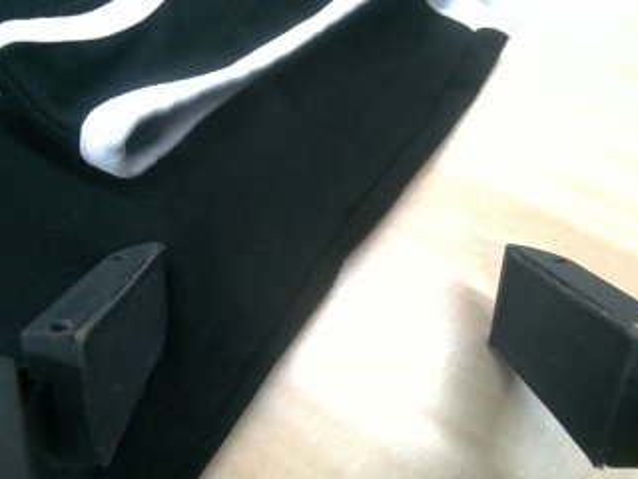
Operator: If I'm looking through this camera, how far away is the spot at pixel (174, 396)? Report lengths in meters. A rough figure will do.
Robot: Around 0.09m.
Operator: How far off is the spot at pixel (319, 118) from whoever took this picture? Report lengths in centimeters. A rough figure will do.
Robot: Around 13cm.
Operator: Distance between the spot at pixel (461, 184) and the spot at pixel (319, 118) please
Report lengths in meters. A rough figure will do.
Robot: Around 0.05m.
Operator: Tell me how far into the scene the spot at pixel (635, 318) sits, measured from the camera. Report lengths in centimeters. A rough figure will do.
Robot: Around 7cm.
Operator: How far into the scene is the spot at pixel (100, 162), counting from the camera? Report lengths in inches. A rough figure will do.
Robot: Around 4in.
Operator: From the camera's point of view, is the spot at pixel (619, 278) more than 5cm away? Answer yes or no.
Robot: Yes.
